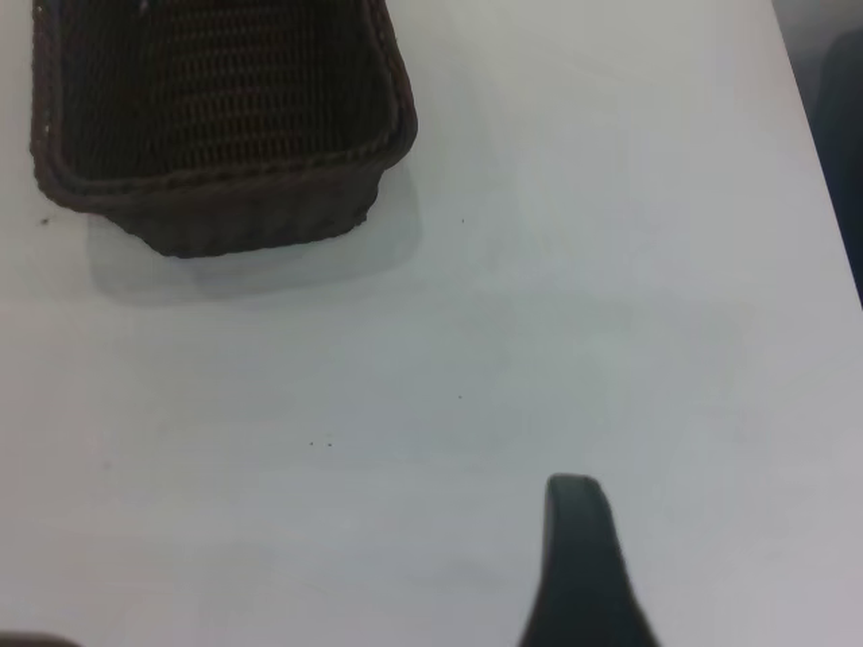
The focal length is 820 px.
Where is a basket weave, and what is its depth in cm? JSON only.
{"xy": [220, 127], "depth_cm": 54.7}
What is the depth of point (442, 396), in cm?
46.9
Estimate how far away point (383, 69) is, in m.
0.456
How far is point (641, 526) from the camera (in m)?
0.438
